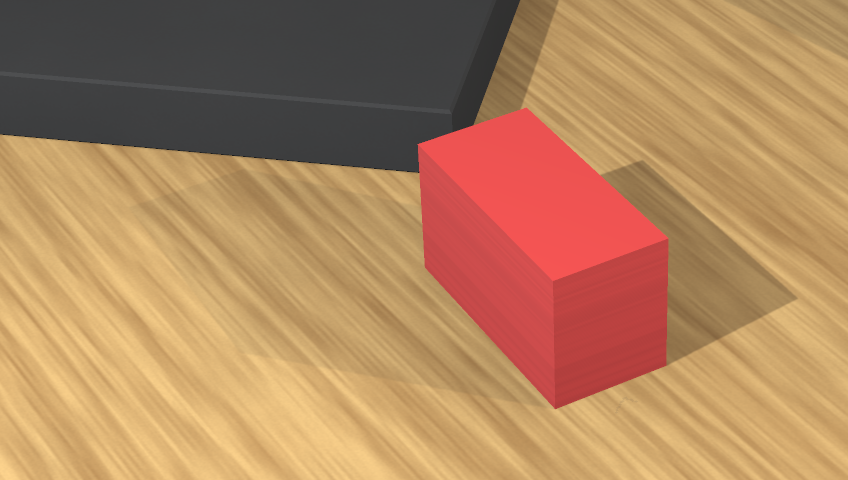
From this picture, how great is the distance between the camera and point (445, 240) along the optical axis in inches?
22.31

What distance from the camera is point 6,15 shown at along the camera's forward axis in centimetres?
65.3

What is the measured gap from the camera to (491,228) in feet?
1.77

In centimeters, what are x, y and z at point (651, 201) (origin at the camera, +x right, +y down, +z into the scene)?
(5.8, -1.0, 60.3)

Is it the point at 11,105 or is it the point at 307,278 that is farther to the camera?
the point at 11,105

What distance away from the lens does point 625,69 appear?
0.65 metres

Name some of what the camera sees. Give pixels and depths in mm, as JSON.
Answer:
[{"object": "block", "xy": [544, 256], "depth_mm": 525}]

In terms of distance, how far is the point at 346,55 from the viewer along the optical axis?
628 mm

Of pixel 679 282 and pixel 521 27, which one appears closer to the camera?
pixel 679 282

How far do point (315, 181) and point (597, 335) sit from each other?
11.4 cm

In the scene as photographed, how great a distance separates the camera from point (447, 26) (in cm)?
63.7

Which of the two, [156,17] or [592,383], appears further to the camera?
[156,17]

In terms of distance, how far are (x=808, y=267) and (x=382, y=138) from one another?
116 millimetres

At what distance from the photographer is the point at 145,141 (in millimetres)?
631

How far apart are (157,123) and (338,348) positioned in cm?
10.1

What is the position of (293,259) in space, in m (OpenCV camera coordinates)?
(-0.033, 0.005, 0.590)

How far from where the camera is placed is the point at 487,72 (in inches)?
25.45

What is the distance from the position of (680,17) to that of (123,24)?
0.16 meters
